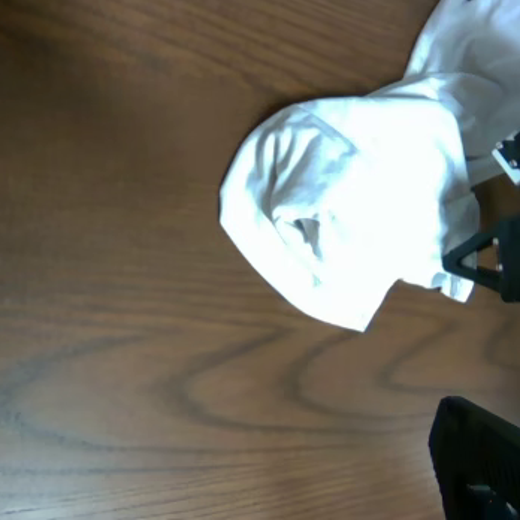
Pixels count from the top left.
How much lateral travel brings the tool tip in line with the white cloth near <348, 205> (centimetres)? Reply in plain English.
The lateral offset of the white cloth near <348, 205> from the gripper fingertips is 11.5 centimetres right.

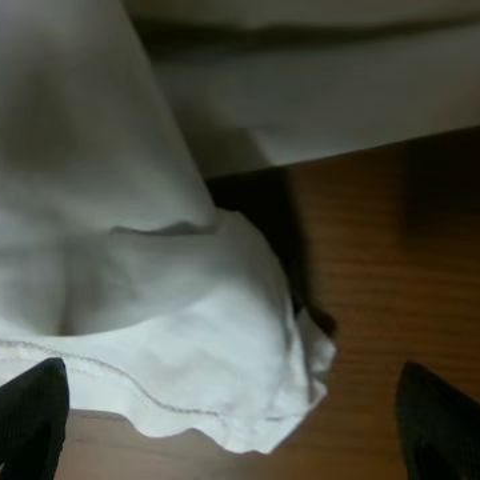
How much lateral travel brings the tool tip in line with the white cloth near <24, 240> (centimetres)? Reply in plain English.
The lateral offset of the white cloth near <24, 240> from the gripper fingertips is 3.9 centimetres left.

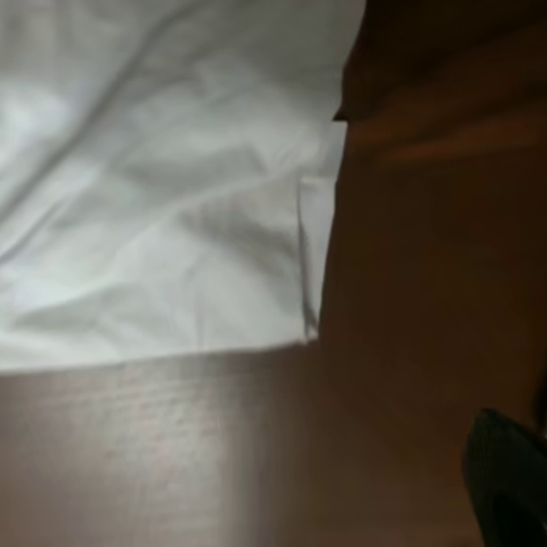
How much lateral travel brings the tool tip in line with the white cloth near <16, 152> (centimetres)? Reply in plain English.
The lateral offset of the white cloth near <16, 152> from the gripper fingertips is 6.7 centimetres left.

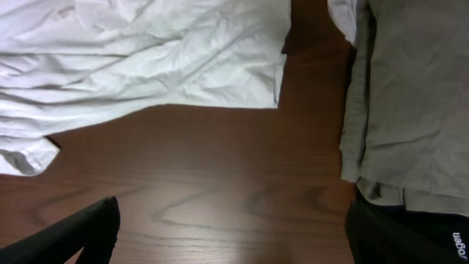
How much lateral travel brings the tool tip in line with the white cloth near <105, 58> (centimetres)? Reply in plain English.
The lateral offset of the white cloth near <105, 58> from the gripper fingertips is 19.3 centimetres left.

